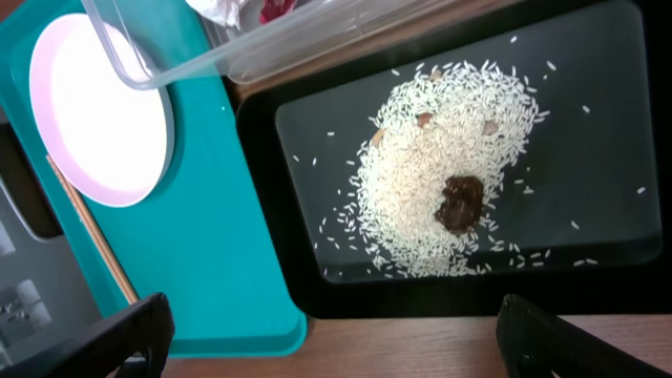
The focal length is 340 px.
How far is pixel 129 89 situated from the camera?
0.332 metres

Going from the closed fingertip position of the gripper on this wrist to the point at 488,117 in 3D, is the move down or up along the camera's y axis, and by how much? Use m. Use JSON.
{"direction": "up", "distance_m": 0.083}

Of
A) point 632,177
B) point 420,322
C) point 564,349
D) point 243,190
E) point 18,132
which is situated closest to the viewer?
point 564,349

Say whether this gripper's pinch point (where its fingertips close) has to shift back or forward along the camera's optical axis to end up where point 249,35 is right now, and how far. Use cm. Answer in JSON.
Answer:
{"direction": "forward", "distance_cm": 7.6}

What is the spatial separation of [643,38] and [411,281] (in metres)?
0.220

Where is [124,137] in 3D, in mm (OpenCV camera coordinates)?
(-218, -53, 353)

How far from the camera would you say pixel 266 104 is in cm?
27.8

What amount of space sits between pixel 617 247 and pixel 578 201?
4.1 centimetres

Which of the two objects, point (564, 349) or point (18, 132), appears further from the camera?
point (18, 132)

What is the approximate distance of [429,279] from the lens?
0.921ft

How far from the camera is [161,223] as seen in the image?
1.239 feet

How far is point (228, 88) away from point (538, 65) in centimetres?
23.9

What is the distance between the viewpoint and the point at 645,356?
238 mm

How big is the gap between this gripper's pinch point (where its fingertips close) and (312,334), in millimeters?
271

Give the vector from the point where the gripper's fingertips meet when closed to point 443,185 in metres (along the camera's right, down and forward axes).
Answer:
(0.082, -0.036, 0.159)

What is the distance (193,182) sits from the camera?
0.345 metres

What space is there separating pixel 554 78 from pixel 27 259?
57.1cm

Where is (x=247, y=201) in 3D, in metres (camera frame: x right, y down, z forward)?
(-0.082, 0.013, 0.327)

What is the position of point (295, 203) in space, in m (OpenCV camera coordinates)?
(-0.033, 0.014, 0.304)

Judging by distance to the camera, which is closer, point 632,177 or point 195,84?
point 632,177

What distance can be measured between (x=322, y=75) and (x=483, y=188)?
145 mm

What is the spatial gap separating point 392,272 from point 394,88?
0.495 feet

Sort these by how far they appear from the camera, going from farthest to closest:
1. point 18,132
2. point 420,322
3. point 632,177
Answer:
point 18,132 > point 420,322 > point 632,177

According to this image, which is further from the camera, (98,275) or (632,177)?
(98,275)

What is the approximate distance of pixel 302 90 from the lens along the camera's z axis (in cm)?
27.1

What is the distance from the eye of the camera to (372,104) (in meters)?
0.257

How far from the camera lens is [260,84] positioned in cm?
28.7
